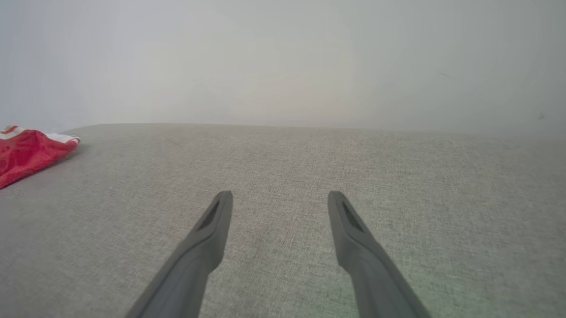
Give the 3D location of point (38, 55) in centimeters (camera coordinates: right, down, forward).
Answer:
(-67.6, -28.7, 62.2)

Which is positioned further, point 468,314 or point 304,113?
point 304,113

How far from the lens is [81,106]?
2.221 feet

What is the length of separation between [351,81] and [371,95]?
4.2 centimetres

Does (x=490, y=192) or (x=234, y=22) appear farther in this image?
(x=234, y=22)

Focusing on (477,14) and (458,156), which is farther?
(477,14)

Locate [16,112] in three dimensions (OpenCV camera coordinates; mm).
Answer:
(-859, -149, 727)

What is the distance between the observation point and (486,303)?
108mm

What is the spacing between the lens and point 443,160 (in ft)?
0.67

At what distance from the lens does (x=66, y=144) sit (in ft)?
1.00

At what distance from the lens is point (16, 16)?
0.57 metres

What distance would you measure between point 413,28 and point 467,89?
12.5cm

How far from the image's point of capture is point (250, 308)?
0.12m

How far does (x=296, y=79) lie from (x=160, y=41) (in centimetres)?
30.4

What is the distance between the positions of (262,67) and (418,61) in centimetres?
26.1

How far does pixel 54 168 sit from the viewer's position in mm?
293

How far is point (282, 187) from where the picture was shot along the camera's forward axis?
0.628 ft
